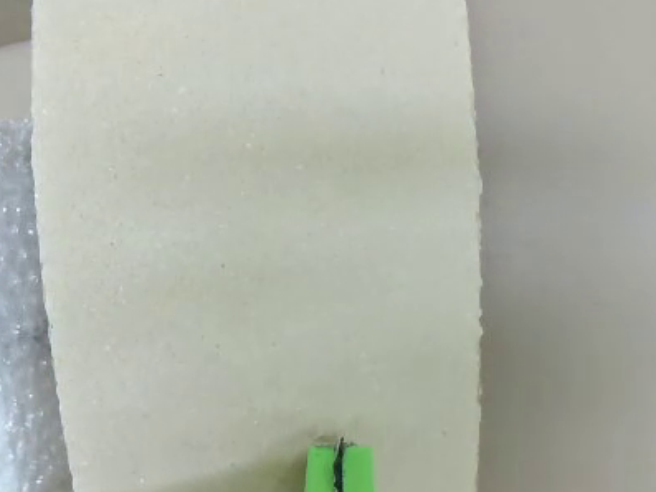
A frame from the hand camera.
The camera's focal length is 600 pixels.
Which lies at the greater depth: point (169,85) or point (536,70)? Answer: point (536,70)
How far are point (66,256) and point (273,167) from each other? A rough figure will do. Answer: 5cm
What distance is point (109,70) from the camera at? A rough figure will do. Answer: 12cm
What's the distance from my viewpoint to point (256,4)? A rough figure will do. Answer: 13cm
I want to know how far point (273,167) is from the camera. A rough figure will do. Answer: 13cm
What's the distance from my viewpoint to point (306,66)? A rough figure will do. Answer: 13cm
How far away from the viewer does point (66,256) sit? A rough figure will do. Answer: 12cm
